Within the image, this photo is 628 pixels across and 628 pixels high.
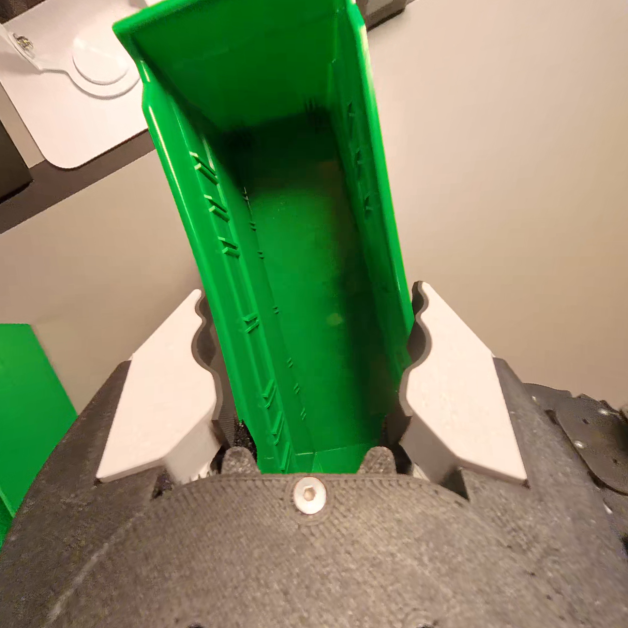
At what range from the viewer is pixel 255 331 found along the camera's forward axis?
17.1 centimetres

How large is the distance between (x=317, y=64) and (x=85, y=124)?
0.982 feet

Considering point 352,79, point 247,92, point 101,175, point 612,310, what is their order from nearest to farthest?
point 352,79
point 247,92
point 101,175
point 612,310

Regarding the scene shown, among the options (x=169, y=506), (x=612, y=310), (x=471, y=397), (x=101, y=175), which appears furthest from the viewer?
(x=612, y=310)

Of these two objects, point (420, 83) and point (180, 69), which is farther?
point (420, 83)

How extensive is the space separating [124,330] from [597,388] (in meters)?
0.561

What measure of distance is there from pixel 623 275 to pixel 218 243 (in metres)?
0.452

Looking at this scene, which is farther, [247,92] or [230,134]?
[230,134]

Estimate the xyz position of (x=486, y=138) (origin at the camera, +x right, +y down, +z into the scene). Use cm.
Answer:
(19.7, -20.2, 31.6)

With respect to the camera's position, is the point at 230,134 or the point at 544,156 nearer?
the point at 230,134

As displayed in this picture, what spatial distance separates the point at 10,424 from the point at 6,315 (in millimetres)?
140

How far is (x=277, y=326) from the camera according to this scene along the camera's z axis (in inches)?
8.58

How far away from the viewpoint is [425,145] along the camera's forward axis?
31.5cm

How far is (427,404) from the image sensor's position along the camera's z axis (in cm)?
7.2

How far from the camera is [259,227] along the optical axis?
21.2cm

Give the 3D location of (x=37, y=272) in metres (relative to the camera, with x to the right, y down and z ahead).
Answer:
(-0.317, -0.048, 0.307)

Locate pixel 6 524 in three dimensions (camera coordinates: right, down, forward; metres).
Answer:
(-0.317, 0.217, 0.280)

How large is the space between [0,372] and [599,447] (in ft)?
1.740

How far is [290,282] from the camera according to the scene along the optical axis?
0.718 feet

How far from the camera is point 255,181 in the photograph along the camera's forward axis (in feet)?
0.684

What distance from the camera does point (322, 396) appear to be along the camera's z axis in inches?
9.06

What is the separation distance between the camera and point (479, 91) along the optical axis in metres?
0.313

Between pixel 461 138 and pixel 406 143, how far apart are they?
0.206ft
